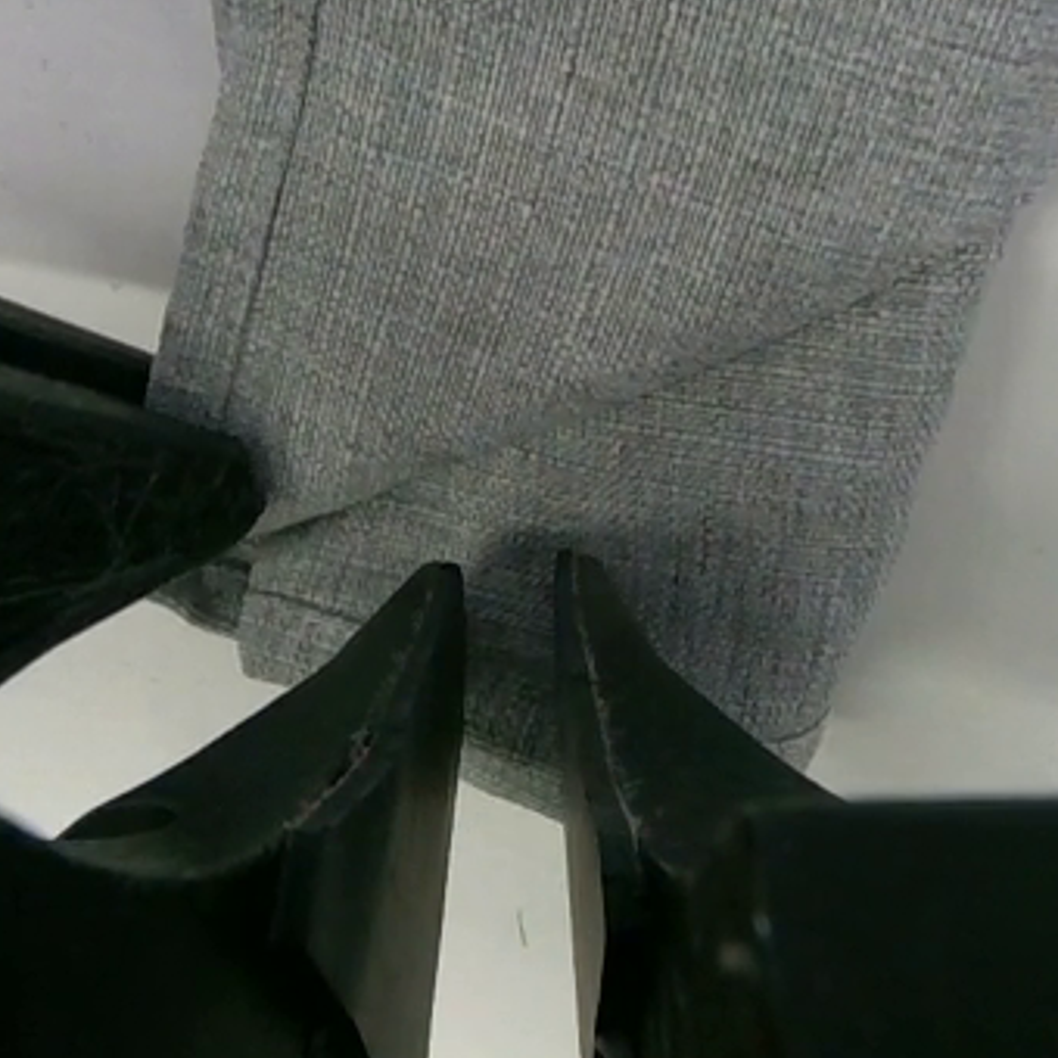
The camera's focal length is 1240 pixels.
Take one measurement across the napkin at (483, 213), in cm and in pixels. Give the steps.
True span ≈ 9.1 cm
Opposite edges: (193, 196), (1000, 246)
Span in the image = √((1000 - 193)² + (246 - 196)²) = 809 px
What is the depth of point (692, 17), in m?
0.12
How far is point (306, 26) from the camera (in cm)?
13.5
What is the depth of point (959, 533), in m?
0.15
